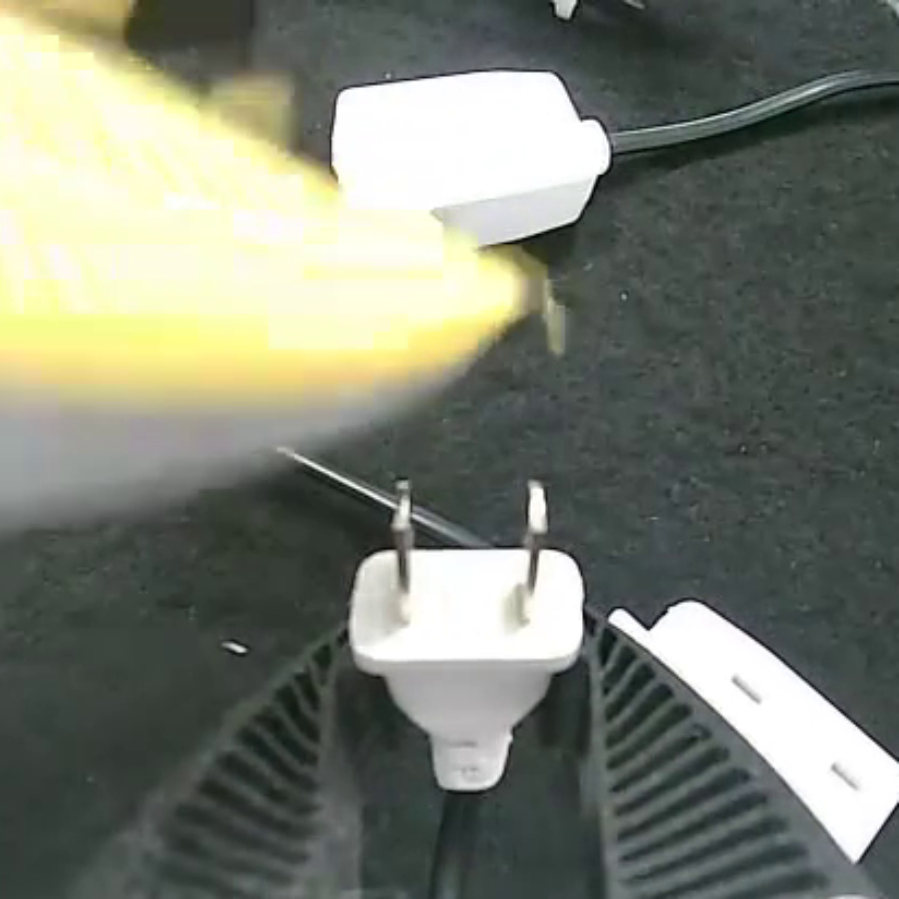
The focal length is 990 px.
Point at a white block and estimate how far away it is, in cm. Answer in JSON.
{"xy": [766, 723], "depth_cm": 17.0}
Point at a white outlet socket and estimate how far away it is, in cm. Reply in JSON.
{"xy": [465, 149], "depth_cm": 19.3}
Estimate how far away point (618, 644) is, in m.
0.117
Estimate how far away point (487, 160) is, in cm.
19.3
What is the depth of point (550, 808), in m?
0.176
